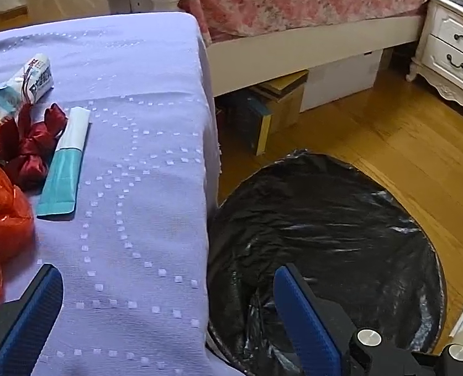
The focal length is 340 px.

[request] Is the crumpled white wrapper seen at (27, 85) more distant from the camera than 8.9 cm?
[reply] Yep
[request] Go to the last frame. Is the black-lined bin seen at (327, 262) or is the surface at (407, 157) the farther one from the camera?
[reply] surface at (407, 157)
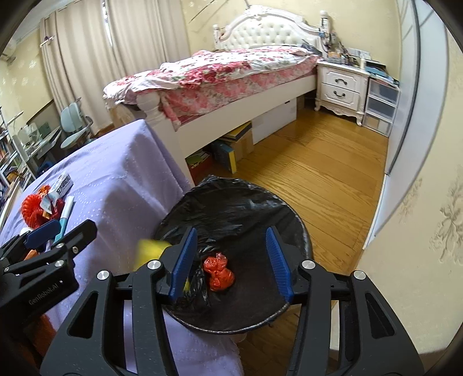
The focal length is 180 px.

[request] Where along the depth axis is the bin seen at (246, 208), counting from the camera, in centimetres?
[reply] 34.1
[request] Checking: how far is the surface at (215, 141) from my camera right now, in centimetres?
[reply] 104.5
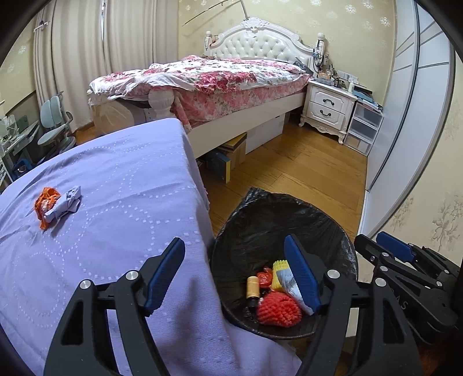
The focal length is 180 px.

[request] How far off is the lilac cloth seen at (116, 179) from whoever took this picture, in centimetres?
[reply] 20.7
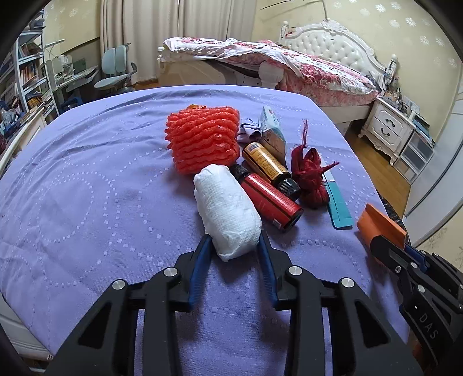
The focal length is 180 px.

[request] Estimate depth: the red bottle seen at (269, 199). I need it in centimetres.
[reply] 12.8
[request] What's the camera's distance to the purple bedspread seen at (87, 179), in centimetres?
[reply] 15.3
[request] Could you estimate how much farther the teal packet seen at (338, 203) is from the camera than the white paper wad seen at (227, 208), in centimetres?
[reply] 4.3
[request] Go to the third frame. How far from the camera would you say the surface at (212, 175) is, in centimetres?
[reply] 111.2
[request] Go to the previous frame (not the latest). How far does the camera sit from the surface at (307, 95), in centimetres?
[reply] 151.1
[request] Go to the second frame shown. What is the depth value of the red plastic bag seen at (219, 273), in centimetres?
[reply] 31.3
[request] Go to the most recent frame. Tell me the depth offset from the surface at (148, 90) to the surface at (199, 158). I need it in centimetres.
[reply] -19.1
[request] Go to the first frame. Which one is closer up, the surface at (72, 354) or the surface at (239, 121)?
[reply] surface at (72, 354)
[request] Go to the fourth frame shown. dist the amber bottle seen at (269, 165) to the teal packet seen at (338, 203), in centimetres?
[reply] 7.7
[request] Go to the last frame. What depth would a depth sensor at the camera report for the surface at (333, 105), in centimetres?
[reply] 89.7
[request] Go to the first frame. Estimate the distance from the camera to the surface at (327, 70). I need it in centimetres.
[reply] 125.2
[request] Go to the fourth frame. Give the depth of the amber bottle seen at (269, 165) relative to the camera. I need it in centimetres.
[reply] 15.2
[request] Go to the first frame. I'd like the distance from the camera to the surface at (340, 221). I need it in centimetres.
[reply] 39.8
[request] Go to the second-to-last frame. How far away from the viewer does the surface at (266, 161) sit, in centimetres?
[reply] 126.4
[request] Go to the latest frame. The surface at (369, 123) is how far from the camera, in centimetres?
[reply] 136.4
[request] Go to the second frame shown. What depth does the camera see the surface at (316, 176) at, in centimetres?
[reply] 97.7
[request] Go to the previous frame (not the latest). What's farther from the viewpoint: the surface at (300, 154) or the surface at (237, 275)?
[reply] surface at (300, 154)
